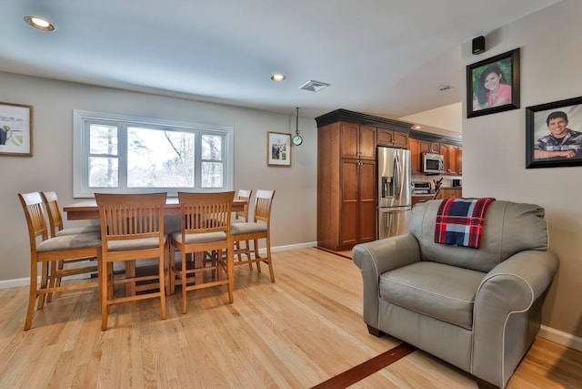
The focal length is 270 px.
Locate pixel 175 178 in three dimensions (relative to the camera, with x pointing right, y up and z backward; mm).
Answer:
(-1593, 227, -3691)

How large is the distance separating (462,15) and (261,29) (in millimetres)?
1459

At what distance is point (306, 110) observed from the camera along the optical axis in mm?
4238

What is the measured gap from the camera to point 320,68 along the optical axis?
273 cm

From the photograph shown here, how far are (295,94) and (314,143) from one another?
4.53 ft

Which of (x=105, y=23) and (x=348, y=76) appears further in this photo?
(x=348, y=76)

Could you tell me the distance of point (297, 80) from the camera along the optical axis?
3.04 metres

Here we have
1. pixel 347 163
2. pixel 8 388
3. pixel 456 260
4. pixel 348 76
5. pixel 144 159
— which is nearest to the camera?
pixel 8 388

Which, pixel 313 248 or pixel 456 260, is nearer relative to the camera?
pixel 456 260

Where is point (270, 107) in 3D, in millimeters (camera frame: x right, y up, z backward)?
(-314, 1328, -4098)

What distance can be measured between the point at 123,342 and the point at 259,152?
2.99 m

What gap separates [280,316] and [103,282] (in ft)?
4.59

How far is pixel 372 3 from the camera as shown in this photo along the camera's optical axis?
1776 millimetres

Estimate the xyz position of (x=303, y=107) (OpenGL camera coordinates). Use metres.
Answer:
(0.19, 1.32, -4.05)

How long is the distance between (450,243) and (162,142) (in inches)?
139

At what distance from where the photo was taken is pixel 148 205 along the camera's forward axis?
82.3 inches

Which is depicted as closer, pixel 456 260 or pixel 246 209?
pixel 456 260

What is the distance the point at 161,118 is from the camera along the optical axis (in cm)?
354

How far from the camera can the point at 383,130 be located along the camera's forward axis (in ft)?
15.7

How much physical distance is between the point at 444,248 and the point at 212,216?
193 cm

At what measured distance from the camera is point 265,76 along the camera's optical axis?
2934 mm

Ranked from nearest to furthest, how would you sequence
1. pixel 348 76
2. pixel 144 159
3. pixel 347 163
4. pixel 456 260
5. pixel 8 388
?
pixel 8 388, pixel 456 260, pixel 348 76, pixel 144 159, pixel 347 163

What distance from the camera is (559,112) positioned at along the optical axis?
1802 millimetres
